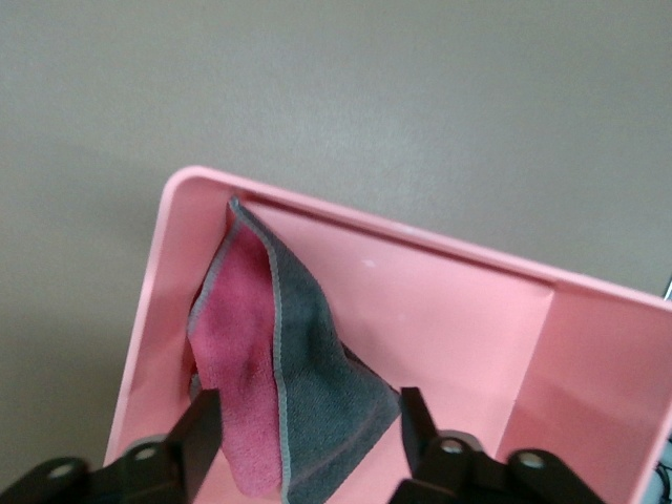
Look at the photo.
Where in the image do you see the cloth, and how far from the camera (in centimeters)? column 285, row 358, 23.1 cm
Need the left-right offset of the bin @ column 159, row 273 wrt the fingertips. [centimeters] 6.5 to the left
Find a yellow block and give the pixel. yellow block not visible
